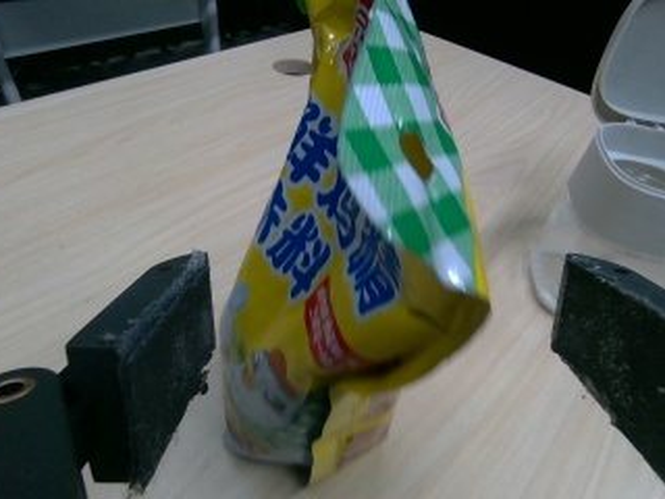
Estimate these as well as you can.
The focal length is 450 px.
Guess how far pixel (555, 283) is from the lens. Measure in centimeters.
~28.0 centimeters.

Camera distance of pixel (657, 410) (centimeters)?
~6.2 centimeters.

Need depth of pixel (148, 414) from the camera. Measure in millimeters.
~75 millimeters.

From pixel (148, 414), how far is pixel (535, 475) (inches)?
~8.1 inches.

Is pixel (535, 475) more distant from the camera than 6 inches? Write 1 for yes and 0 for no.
1

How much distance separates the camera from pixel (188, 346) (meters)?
~0.091 meters.

